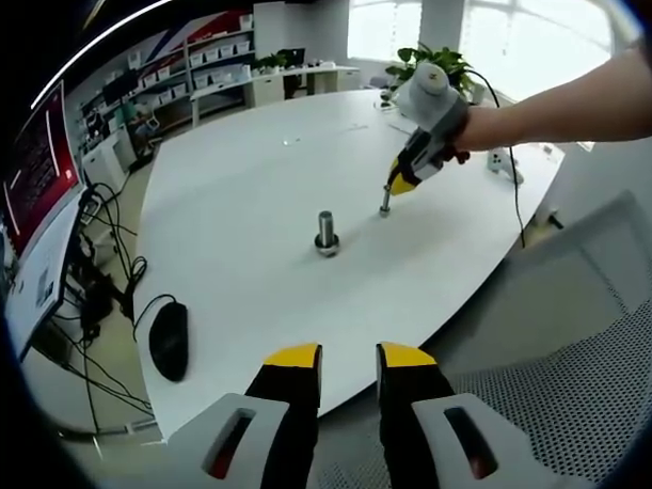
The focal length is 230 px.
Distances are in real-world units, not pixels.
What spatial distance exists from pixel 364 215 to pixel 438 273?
16.0cm

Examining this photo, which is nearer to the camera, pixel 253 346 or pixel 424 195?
pixel 253 346

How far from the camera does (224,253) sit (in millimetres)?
343

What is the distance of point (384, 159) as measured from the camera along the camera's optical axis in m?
0.517

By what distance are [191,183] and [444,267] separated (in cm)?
60.0

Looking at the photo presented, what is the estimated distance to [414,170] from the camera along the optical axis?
274 millimetres

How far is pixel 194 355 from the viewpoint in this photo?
0.235 m

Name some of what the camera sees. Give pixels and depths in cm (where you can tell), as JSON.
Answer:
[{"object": "steel threaded stud", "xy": [327, 233], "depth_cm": 30.3}, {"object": "white round table", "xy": [236, 188], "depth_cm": 46.3}, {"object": "washer", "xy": [385, 206], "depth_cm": 36.9}, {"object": "monitor", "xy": [38, 199]}, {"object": "black mouse", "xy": [169, 341], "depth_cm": 22.1}, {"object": "mesh chair", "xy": [567, 401]}]

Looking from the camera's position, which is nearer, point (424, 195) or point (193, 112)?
point (424, 195)

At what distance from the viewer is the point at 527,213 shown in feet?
1.267

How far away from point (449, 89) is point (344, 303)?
287 millimetres

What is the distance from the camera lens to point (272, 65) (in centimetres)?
249.7

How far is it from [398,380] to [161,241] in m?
0.472

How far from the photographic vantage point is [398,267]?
312 millimetres

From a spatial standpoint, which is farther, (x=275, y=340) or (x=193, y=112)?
(x=193, y=112)

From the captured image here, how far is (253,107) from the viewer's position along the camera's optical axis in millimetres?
2600

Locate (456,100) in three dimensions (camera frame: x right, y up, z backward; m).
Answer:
(0.138, 0.158, -0.180)

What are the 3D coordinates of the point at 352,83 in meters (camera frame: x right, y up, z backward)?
(0.345, 2.409, -2.757)
